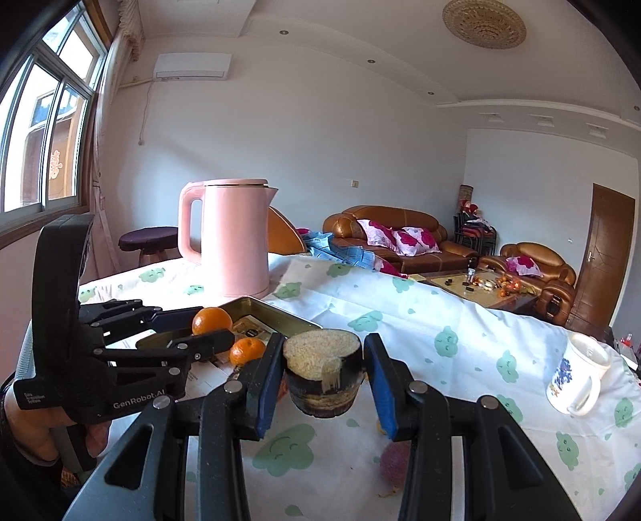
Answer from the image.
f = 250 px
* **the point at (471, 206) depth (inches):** 142.1
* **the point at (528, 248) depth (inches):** 106.4
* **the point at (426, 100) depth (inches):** 118.5
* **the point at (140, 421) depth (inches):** 1.9
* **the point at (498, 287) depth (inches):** 65.5
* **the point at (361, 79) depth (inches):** 97.0
